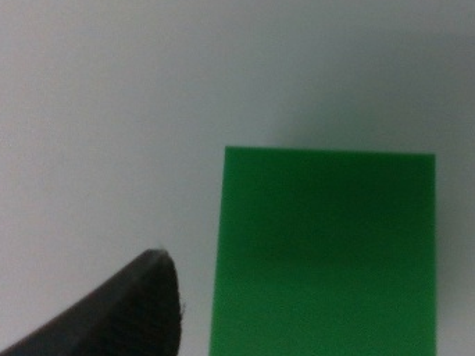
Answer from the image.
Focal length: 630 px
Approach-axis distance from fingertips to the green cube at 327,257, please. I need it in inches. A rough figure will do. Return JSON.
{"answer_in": 1}
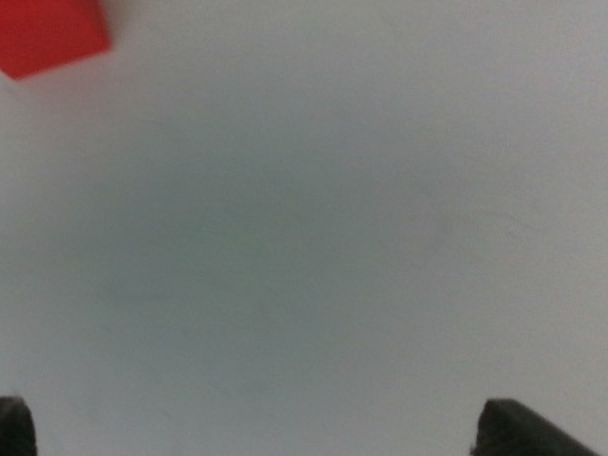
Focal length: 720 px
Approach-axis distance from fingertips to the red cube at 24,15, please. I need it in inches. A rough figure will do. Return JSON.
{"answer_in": 8}
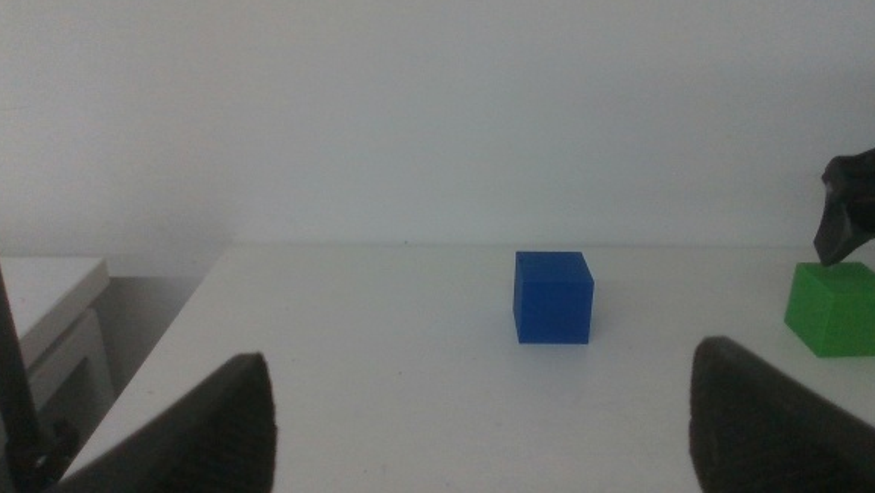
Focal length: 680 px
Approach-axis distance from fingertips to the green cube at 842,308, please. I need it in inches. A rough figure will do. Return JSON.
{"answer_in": 12}
